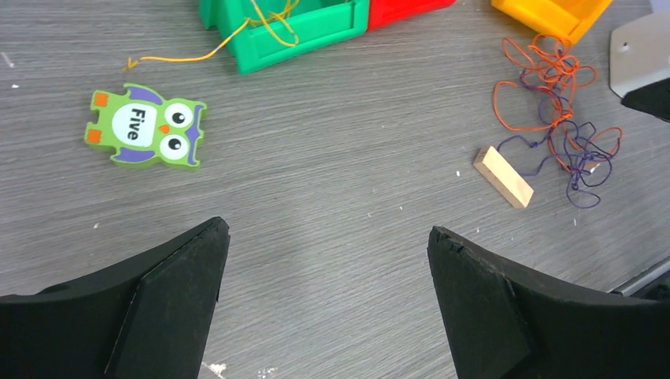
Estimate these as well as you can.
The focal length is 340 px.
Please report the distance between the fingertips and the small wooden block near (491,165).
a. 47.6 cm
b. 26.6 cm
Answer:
b
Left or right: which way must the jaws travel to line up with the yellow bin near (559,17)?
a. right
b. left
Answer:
a
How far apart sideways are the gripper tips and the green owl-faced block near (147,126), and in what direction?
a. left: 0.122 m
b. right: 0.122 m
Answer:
a
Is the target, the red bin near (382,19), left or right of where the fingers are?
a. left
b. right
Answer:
b
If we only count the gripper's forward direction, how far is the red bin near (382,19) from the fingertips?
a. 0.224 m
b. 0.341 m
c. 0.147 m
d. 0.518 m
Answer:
a
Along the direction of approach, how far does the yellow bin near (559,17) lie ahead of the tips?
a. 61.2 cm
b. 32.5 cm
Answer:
b
